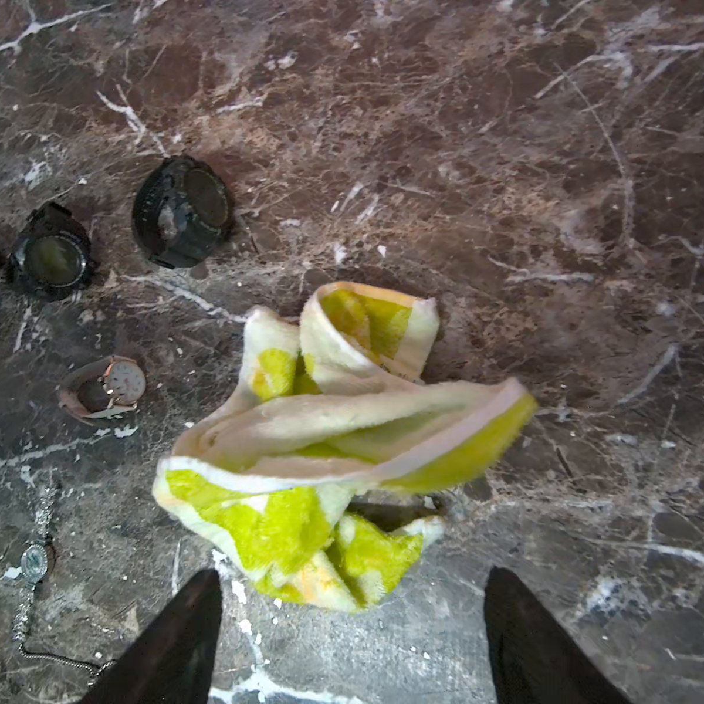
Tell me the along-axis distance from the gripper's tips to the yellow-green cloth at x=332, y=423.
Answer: Looks like 9.5 cm.
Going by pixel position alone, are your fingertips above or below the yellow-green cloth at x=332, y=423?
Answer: In the shot, the fingertips are below the yellow-green cloth at x=332, y=423.
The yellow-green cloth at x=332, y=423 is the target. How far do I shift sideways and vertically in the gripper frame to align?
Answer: You'd move 0.9 cm to the left and 2.2 cm down.
